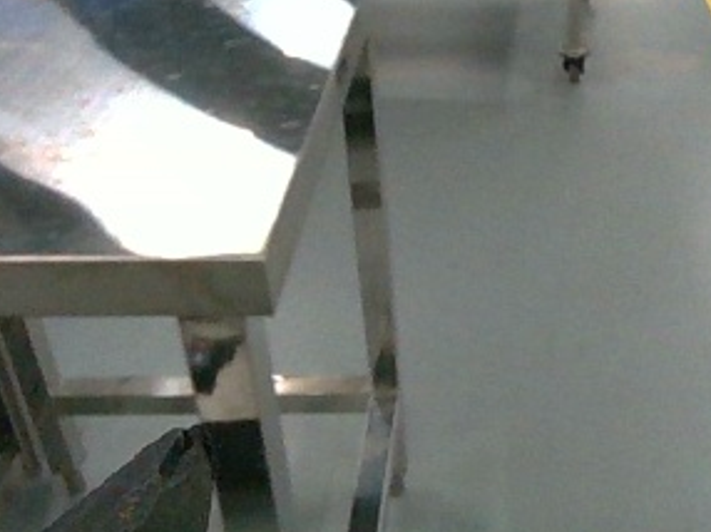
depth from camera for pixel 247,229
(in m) 0.564
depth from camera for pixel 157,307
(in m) 0.558
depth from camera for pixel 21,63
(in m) 0.819
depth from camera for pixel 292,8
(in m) 0.891
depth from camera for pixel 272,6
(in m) 0.901
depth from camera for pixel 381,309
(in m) 1.287
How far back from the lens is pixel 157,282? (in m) 0.551
